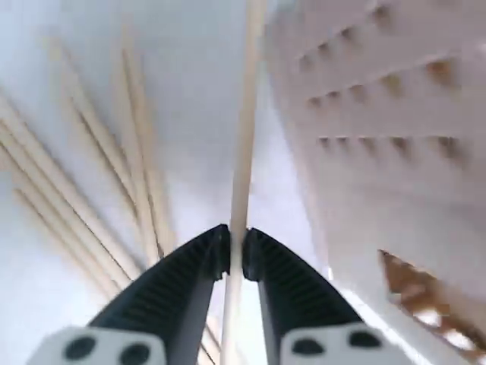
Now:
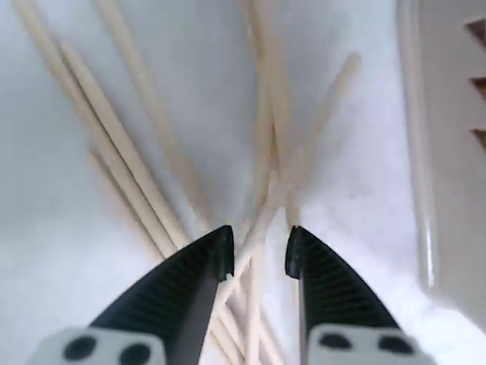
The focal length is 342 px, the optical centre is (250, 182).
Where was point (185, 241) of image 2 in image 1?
[127, 271]
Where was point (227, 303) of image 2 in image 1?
hidden
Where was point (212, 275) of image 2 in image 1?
on the gripper
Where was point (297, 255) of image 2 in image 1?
on the gripper
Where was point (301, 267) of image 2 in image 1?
on the gripper
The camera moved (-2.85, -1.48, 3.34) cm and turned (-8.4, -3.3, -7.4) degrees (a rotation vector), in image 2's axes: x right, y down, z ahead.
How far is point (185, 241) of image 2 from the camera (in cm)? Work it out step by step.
In image 1: (127, 271)
Lens distortion: small
With the camera's turn undone = (127, 271) rotated by (8.4, 3.3, 7.4) degrees = (145, 204)
Disparity in x = 145 - 185 = -40 px
Pixels from centre = 145 - 250 = -105 px
Depth = (focal length * move right - pixels from centre * move ahead) / disparity = (342 * (-2.85) - (-105) * 3.34) / (-40) = (-974.7 - (-350.7)) / (-40) = -624 / (-40) = 15.6 cm
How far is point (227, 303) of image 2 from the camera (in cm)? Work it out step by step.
In image 1: hidden, so can't triangulate
Depth by eye: about 15.5 cm
